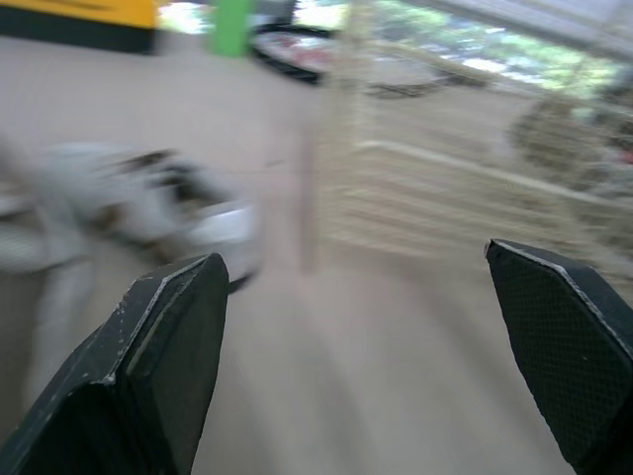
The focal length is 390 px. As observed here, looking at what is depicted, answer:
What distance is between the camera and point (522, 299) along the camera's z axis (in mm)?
85

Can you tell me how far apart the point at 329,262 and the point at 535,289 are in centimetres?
17.6

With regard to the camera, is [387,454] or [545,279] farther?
[387,454]

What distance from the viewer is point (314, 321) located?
21.3 centimetres

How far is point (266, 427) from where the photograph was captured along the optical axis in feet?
0.53

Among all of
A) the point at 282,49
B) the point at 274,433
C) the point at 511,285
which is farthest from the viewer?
the point at 282,49

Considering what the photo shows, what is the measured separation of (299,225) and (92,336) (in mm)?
209

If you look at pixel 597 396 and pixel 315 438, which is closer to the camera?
pixel 597 396

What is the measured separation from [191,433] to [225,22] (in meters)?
0.54

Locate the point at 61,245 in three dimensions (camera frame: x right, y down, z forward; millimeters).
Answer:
(-134, 6, 199)

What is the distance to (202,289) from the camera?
7.9 centimetres

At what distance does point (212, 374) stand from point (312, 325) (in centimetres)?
13.0

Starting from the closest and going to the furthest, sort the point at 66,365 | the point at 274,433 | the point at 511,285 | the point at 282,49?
the point at 66,365, the point at 511,285, the point at 274,433, the point at 282,49

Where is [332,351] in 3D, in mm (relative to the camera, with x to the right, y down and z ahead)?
(7, 61, 201)

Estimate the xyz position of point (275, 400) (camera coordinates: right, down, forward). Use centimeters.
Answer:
(-2.0, 7.4, 17.2)

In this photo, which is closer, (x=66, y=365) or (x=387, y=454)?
(x=66, y=365)

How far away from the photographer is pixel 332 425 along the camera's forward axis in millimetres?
170

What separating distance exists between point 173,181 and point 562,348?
194 mm

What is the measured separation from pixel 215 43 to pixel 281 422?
50.2cm

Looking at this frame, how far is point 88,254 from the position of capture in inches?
7.88

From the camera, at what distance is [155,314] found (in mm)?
65

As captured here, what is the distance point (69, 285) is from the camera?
183 millimetres

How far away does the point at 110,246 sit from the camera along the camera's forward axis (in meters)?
0.21
